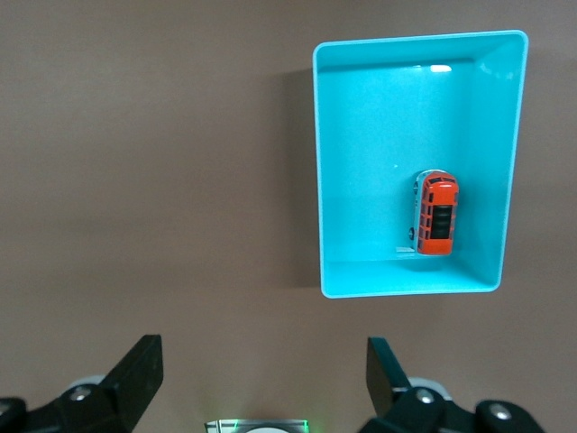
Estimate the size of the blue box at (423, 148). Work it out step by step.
True size ≈ 31.8 cm
Edges: (419, 36), (429, 292)
Size in the image = √((429 − 419)² + (292 − 36)²) = 256 px
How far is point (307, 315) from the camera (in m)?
0.60
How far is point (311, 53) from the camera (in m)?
0.49
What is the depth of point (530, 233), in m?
0.55
